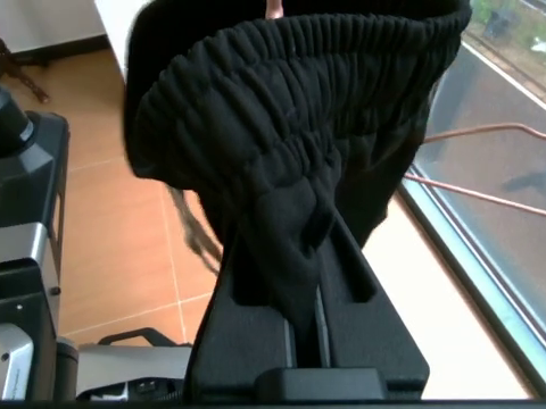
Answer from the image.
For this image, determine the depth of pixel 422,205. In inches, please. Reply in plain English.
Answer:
Along the camera's viewing axis, pixel 422,205 is 53.6 inches out.
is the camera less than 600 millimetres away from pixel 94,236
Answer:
Nope
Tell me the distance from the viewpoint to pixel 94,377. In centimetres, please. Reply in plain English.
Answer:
From where the picture was taken, pixel 94,377 is about 87.9 centimetres away.
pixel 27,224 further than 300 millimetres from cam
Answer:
Yep
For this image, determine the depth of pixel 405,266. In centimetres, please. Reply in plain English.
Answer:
Relative to the camera, pixel 405,266 sits at a depth of 128.6 centimetres.
